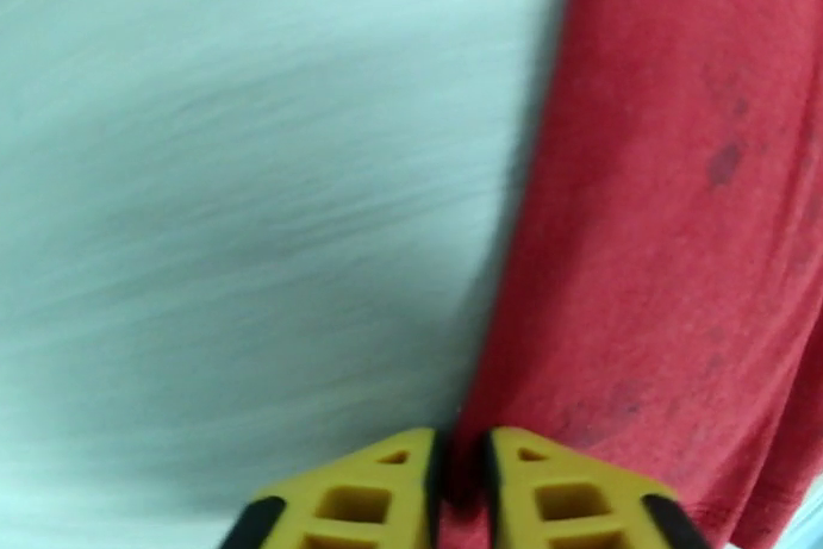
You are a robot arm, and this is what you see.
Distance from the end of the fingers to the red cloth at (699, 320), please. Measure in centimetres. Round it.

approx. 6 centimetres

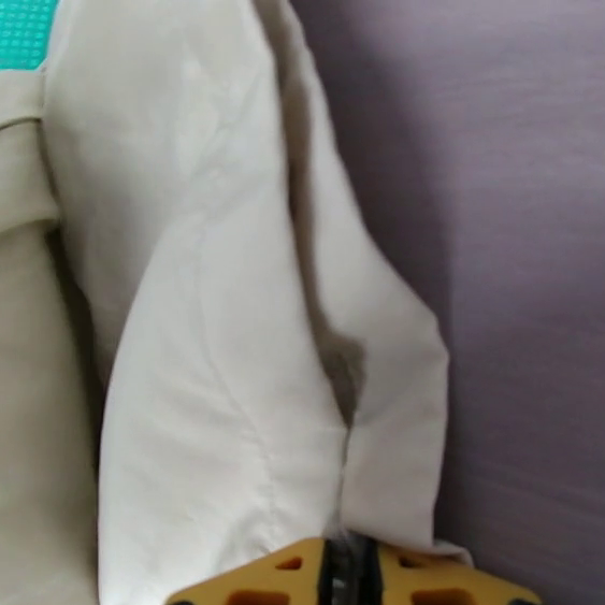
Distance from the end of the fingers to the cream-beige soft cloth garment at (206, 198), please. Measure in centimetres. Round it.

approx. 9 centimetres

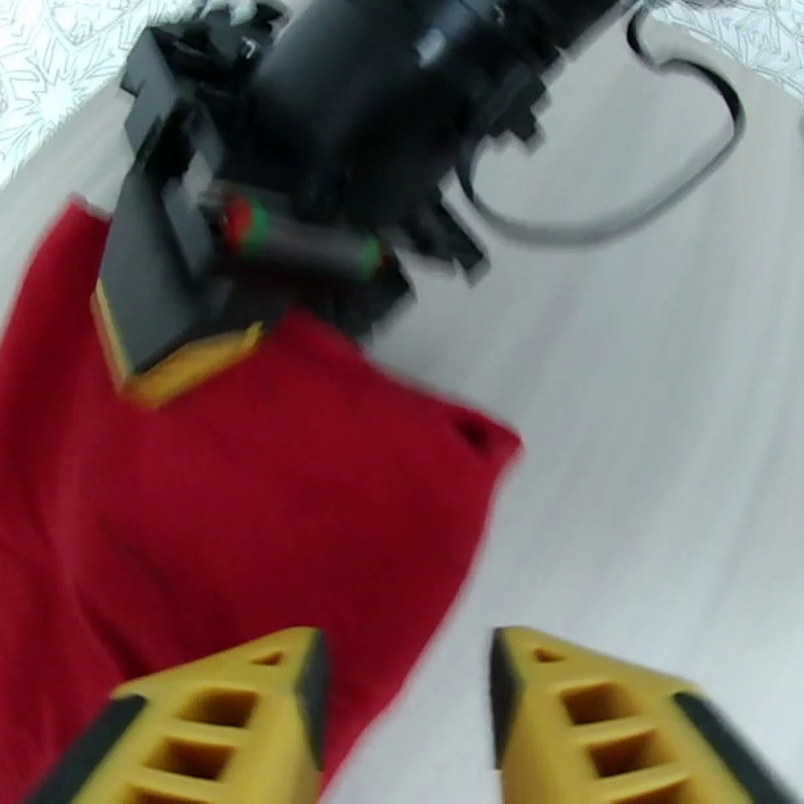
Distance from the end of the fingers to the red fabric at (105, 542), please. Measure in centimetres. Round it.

approx. 15 centimetres

